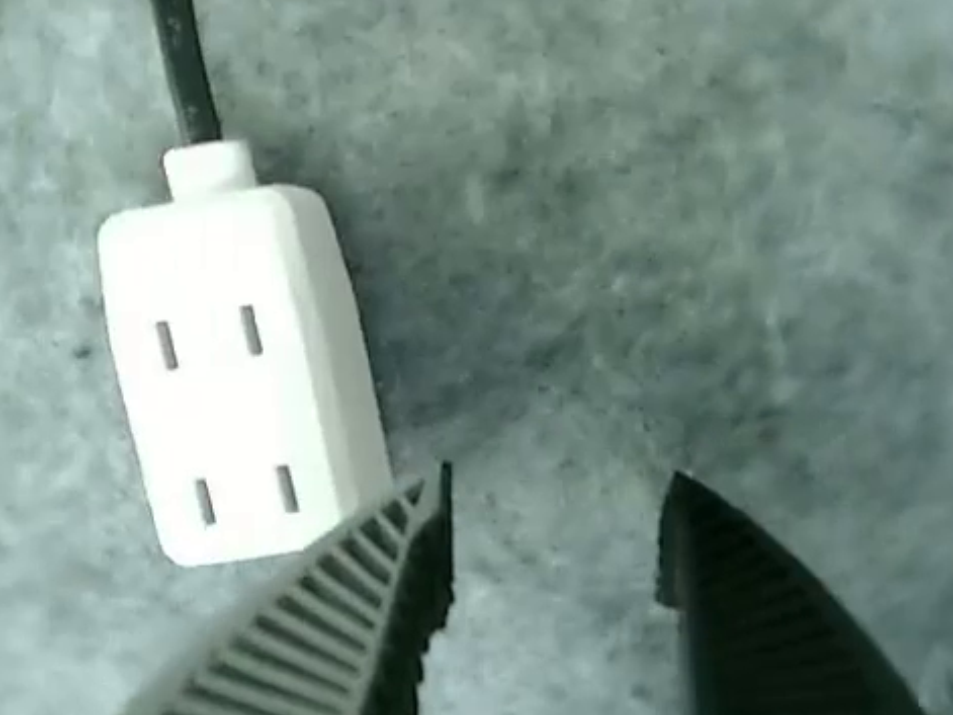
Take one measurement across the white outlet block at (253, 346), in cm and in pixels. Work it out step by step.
Actual size ≈ 3.3 cm
Endpoints: (117, 378), (359, 322)
Size in pixels = sqrt((359 - 117)^2 + (378 - 322)^2) = 248 px
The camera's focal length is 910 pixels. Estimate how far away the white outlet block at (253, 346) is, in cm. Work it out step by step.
Distance = focal length * actual size / size in pixels = 910 * 3.3 / 248 = 12.1 cm
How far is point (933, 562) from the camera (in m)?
0.131
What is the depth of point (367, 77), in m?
0.133
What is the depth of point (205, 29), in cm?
13.6
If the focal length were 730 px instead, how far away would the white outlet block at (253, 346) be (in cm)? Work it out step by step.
Distance = focal length * actual size / size in pixels = 730 * 3.3 / 248 = 9.7 cm
